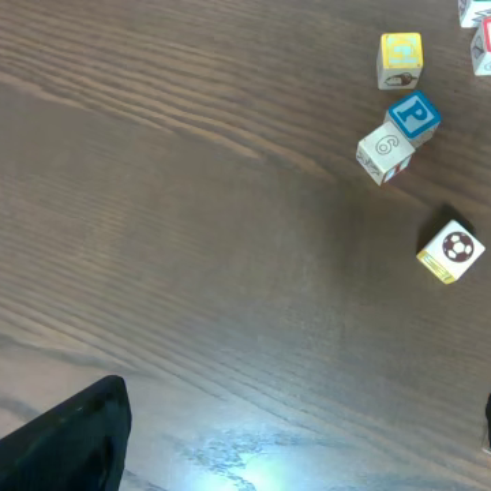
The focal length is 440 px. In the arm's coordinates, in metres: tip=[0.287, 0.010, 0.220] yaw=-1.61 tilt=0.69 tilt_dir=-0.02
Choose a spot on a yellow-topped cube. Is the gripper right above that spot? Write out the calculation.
Yellow-topped cube: pixel (400, 56)
Where the gripper would land: (307, 366)
Error right in the picture ≈ 0.069 m
Error up in the picture ≈ 0.229 m
Picture right, in the arm's axes = (cos(yaw), sin(yaw)) = (cos(-1.61), sin(-1.61)) = (-0.039, -0.999)
Picture up, in the arm's axes = (-sin(yaw), cos(yaw)) = (0.999, -0.039)
Move = error right × picture right + error up × picture up = 0.069 × (-0.039, -0.999) + 0.229 × (0.999, -0.039) = (0.226, -0.078) m
New position = tip + move = (0.287, 0.010) + (0.226, -0.078) = (0.513, -0.068) m
Length of the move = √(0.226² + (-0.078)²) = 0.239 m
Lined up (within 0.02 m)? 0.239 ≥ 0.02, so no
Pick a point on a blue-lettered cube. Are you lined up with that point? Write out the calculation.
Blue-lettered cube: pixel (412, 113)
Where the gripper would land: (307, 366)
Error right in the picture ≈ 0.077 m
Error up in the picture ≈ 0.181 m
Picture right, in the arm's axes = (cos(yaw), sin(yaw)) = (cos(-1.61), sin(-1.61)) = (-0.039, -0.999)
Picture up, in the arm's axes = (-sin(yaw), cos(yaw)) = (0.999, -0.039)
Move = error right × picture right + error up × picture up = 0.077 × (-0.039, -0.999) + 0.181 × (0.999, -0.039) = (0.178, -0.084) m
New position = tip + move = (0.287, 0.010) + (0.178, -0.084) = (0.465, -0.074) m
Length of the move = √(0.178² + (-0.084)²) = 0.197 m
Lined up (within 0.02 m)? 0.197 ≥ 0.02, so no
